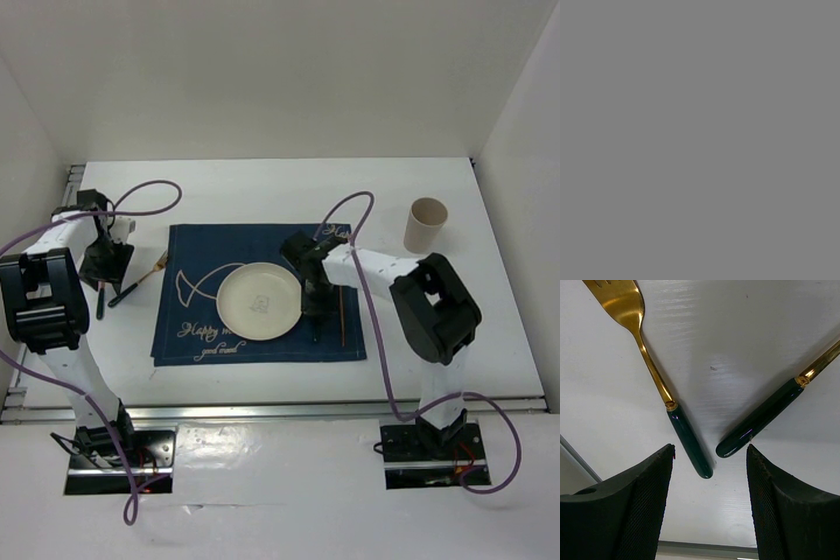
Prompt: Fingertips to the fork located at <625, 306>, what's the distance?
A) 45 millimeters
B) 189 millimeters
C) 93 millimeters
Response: C

